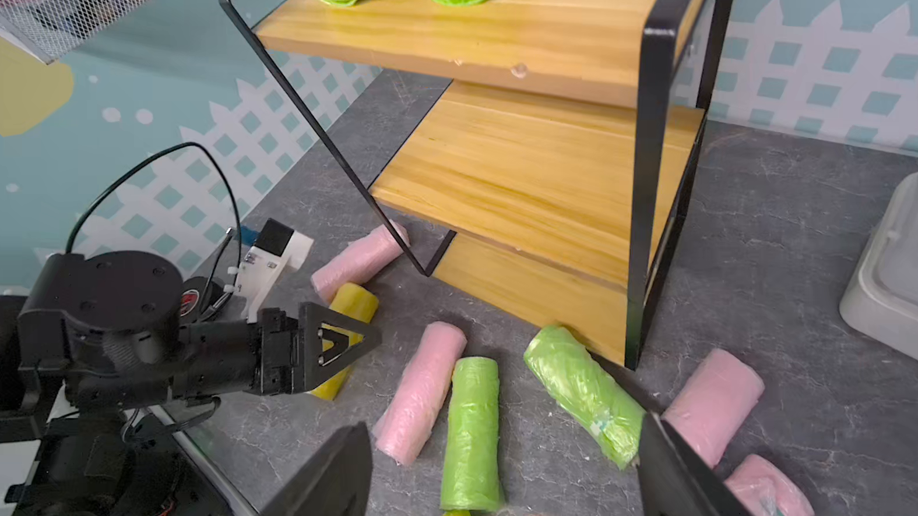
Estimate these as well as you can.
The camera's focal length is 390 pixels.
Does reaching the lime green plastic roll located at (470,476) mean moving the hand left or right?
left
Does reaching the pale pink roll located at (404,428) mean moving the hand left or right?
left
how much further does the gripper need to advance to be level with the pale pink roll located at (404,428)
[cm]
21.5cm
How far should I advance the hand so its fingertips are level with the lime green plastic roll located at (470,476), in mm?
172mm
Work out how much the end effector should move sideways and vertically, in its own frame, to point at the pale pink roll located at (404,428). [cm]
left 10.0cm, down 26.0cm
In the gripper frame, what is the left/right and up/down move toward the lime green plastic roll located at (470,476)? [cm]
left 2.9cm, down 26.7cm
